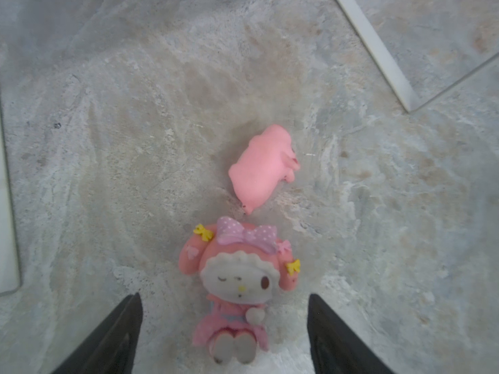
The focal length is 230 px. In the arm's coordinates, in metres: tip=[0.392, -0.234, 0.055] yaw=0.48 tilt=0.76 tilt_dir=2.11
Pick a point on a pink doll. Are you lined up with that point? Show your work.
Pink doll: at (236, 282)
Going straight down, the gripper lands at: (223, 299)
Offset right in the image: about 0.006 m
Offset up in the image: about 0.007 m
Image right, in the arm's axes = (cos(yaw), sin(yaw)) = (cos(0.48), sin(0.48)) = (0.887, 0.462)
Image up, in the arm's axes = (-sin(yaw), cos(yaw)) = (-0.462, 0.887)
Move = offset right * image right + offset up * image up = 0.006 * (0.887, 0.462) + 0.007 * (-0.462, 0.887) = (0.002, 0.009) m
Target = tip + move = (0.392, -0.234) + (0.002, 0.009) = (0.394, -0.225) m
Distance to move = sqrt(0.002^2 + 0.009^2) = 0.009 m
Lined up (within 0.02 m)? 0.009 < 0.02, so yes
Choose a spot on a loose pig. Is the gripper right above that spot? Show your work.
Loose pig: at (265, 165)
Going straight down, the gripper lands at: (223, 299)
Offset right in the image: about 0.022 m
Offset up in the image: about 0.060 m
Image right, in the arm's axes = (cos(yaw), sin(yaw)) = (cos(0.48), sin(0.48)) = (0.887, 0.462)
Image up, in the arm's axes = (-sin(yaw), cos(yaw)) = (-0.462, 0.887)
Move = offset right * image right + offset up * image up = 0.022 * (0.887, 0.462) + 0.060 * (-0.462, 0.887) = (-0.008, 0.063) m
Target = tip + move = (0.392, -0.234) + (-0.008, 0.063) = (0.384, -0.171) m
Distance to move = sqrt((-0.008)^2 + 0.063^2) = 0.064 m
Lined up (within 0.02 m)? 0.064 >= 0.02, so no
